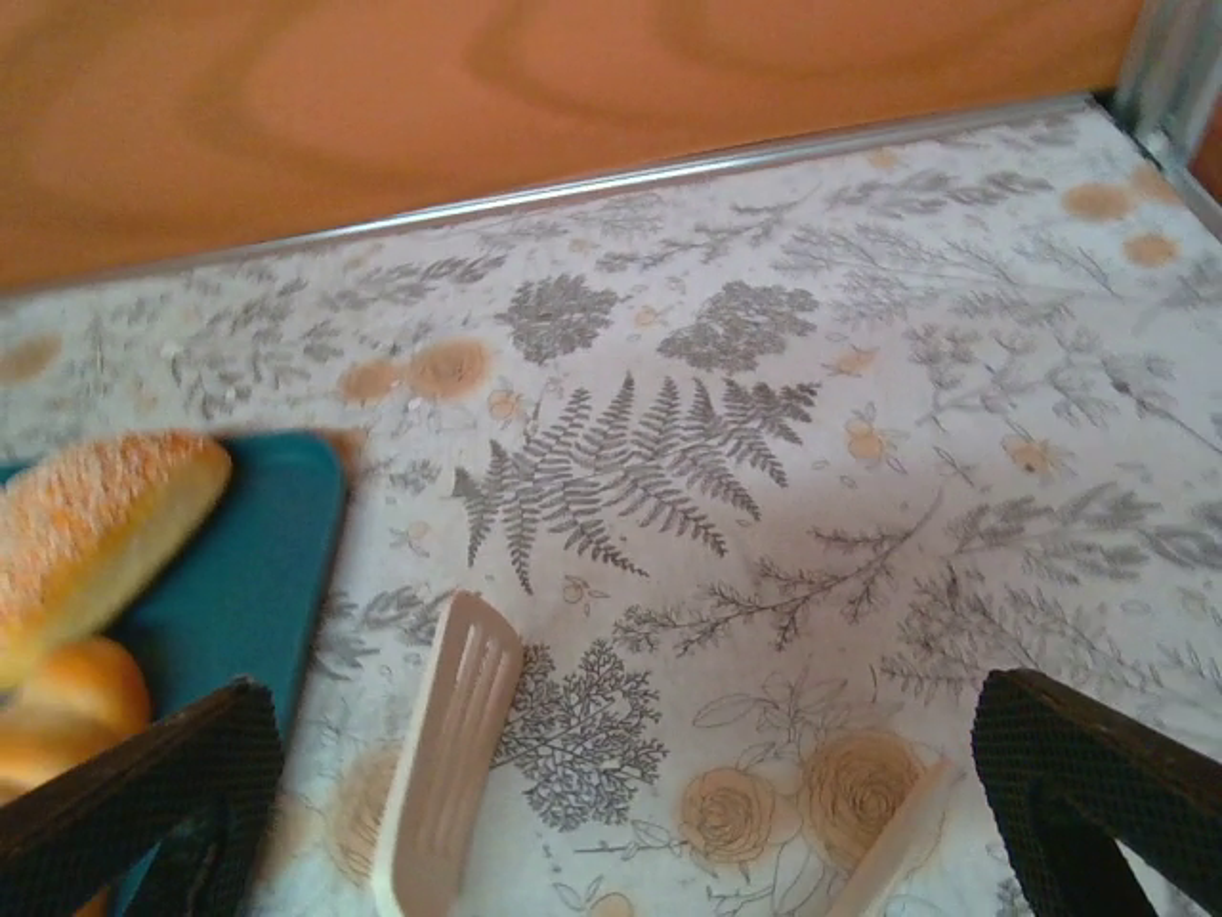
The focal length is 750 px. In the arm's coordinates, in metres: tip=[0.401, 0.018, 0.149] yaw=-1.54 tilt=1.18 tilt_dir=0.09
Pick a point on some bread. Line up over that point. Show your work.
Bread: at (104, 511)
Where the gripper would land: (708, 908)
Gap right in the image ≈ -0.199 m
Gap up in the image ≈ 0.120 m
Image right, in the arm's axes = (cos(yaw), sin(yaw)) = (cos(-1.54), sin(-1.54)) = (0.031, -1.000)
Image up, in the arm's axes = (-sin(yaw), cos(yaw)) = (1.000, 0.031)
Move = gap right × image right + gap up × image up = -0.199 × (0.031, -1.000) + 0.120 × (1.000, 0.031) = (0.114, 0.203) m
Goal = tip + move = (0.401, 0.018) + (0.114, 0.203) = (0.515, 0.221) m
Length of the move = √(0.114² + 0.203²) = 0.233 m
Already lined up (within 0.02 m)? 0.233 ≥ 0.02, so no
